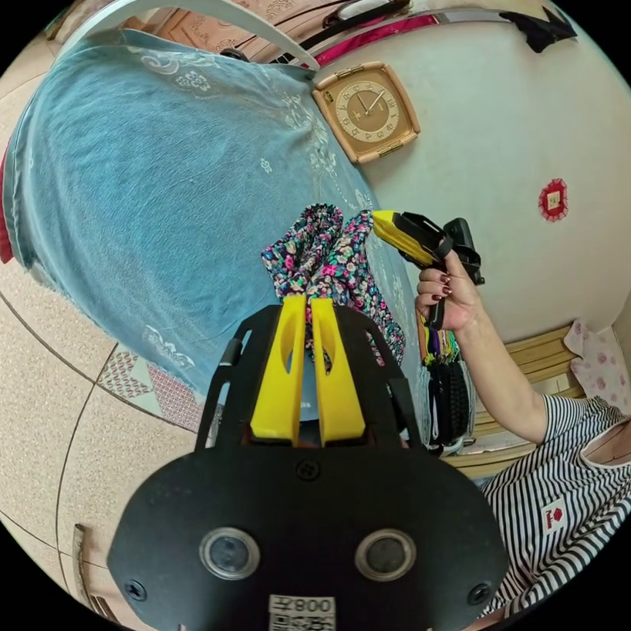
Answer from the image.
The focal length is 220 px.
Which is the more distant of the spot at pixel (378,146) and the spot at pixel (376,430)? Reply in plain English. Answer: The spot at pixel (378,146) is farther.
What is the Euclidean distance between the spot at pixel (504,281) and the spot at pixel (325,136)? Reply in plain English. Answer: It's about 59.6 inches.
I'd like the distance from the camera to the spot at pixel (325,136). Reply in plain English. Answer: That's 21.9 inches.
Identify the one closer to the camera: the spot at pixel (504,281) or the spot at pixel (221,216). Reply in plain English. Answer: Should be the spot at pixel (221,216).
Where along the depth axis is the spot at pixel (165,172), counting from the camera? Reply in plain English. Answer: The camera is 5.0 inches from the spot at pixel (165,172).
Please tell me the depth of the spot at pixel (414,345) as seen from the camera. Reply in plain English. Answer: 40.4 inches from the camera.
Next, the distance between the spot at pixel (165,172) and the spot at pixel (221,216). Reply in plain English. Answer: My estimate is 2.6 inches.
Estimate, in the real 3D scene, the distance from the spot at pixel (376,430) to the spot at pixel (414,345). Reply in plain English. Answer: They're about 42.6 inches apart.
